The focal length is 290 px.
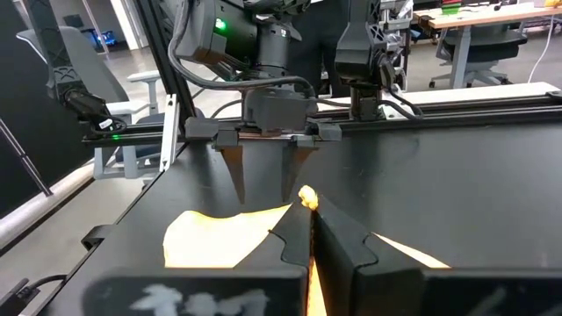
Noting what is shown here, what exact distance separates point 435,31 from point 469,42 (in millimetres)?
386

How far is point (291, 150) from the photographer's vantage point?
0.345 metres

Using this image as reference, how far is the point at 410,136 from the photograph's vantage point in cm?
48.5

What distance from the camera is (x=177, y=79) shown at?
538mm

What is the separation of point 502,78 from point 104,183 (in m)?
3.550

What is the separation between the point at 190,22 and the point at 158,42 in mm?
279

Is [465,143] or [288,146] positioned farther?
[465,143]

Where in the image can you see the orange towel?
(306,197)

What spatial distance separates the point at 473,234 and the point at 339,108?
35.9cm

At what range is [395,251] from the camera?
0.208ft

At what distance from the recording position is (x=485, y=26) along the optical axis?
214.9 centimetres

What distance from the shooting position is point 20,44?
80.10 inches

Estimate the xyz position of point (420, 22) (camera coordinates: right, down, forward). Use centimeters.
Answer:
(96.8, -95.8, 196.1)

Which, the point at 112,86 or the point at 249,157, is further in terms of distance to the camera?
the point at 112,86

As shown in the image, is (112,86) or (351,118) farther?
(112,86)

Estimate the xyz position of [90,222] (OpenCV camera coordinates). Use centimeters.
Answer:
(-121.5, 39.9, 178.2)

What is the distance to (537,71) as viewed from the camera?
8.848ft

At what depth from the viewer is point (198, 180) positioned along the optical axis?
1.529ft
